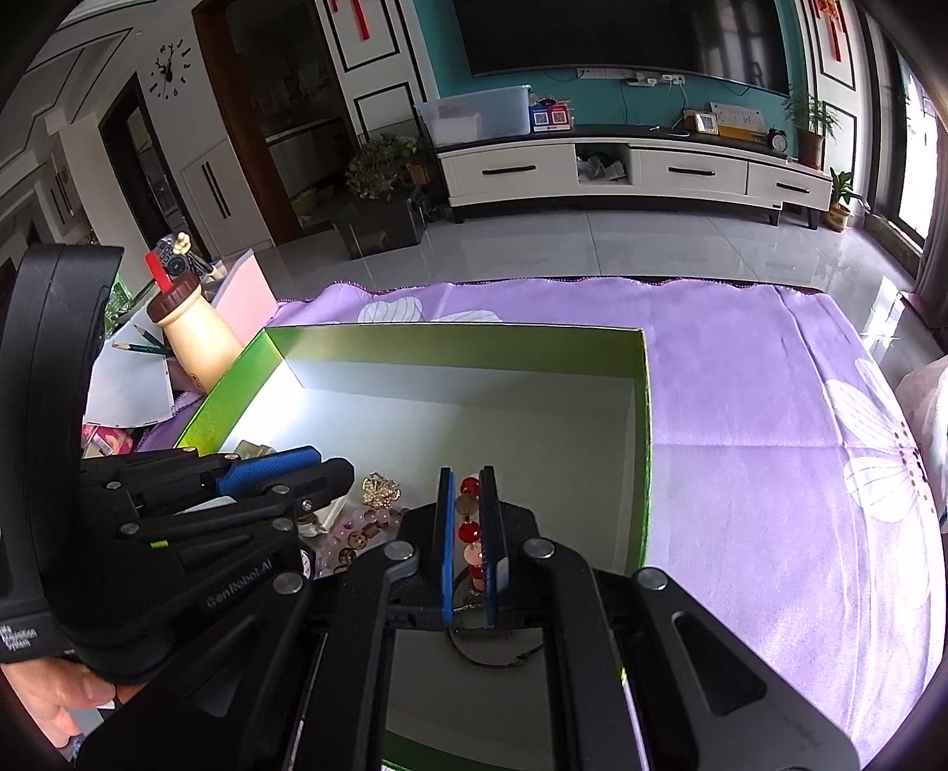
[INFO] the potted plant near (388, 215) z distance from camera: 1491 millimetres
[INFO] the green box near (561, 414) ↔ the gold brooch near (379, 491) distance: 125 millimetres
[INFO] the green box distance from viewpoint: 233 millimetres
